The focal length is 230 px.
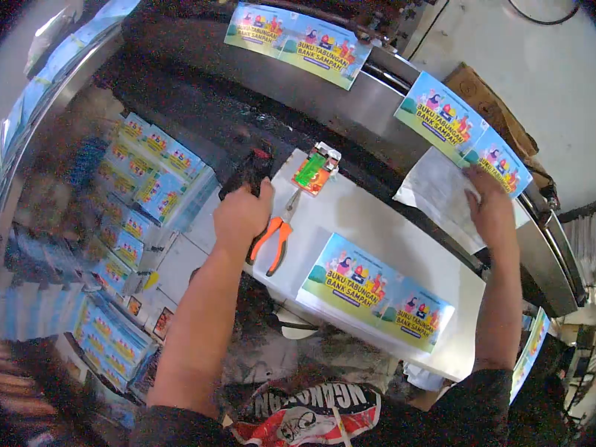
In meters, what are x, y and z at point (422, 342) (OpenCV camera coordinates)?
(0.244, 0.235, 0.360)

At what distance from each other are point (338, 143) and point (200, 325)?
0.545 metres

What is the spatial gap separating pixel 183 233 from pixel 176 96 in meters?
0.658

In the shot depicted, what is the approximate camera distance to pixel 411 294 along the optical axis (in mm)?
373

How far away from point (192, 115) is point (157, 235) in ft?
1.833

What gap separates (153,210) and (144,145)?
0.317 m

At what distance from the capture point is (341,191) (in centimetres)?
42.0

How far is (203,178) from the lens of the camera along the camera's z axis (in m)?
0.931

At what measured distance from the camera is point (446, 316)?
1.220 feet

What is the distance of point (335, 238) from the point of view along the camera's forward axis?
384 millimetres

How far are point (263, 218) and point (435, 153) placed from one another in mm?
345

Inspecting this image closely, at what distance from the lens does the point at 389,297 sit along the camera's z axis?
14.64 inches

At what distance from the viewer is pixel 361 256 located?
1.251 feet

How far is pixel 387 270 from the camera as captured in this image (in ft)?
1.238

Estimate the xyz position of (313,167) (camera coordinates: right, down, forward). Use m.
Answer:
(0.028, -0.102, 0.409)

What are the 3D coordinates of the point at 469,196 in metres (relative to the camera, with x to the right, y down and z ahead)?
(0.285, -0.046, 0.303)

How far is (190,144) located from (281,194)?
709mm

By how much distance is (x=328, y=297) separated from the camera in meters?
0.369
